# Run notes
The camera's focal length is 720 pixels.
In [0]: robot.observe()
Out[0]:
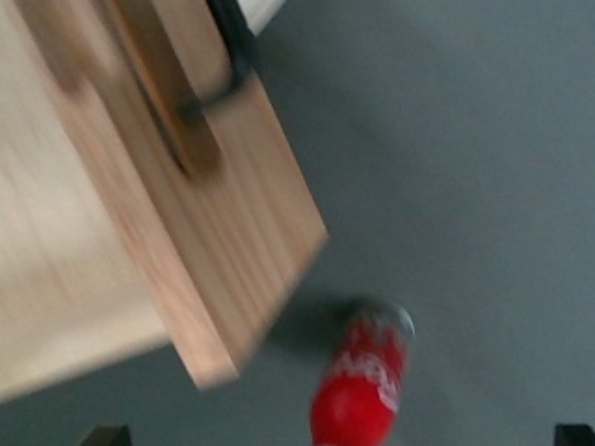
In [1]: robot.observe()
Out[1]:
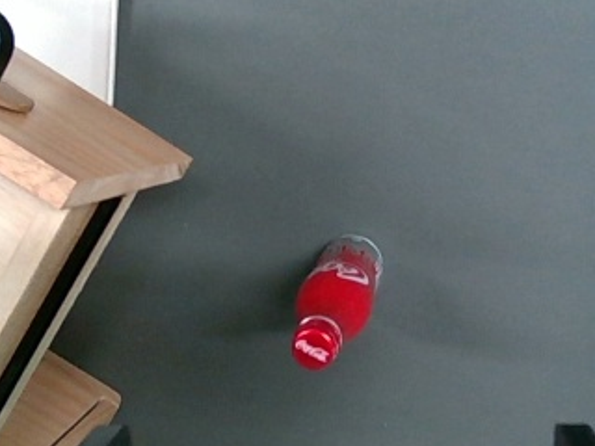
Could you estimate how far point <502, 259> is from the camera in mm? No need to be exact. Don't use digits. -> Five hundred ninety-five millimetres.
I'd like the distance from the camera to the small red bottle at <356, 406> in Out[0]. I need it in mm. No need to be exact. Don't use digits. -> Four hundred twenty-seven millimetres.
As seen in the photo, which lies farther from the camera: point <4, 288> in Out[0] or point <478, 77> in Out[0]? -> Point <478, 77> in Out[0].
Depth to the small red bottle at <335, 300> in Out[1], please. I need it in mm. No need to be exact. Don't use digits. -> Four hundred eighty millimetres.
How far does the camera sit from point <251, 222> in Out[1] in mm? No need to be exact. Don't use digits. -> Six hundred twenty-four millimetres.
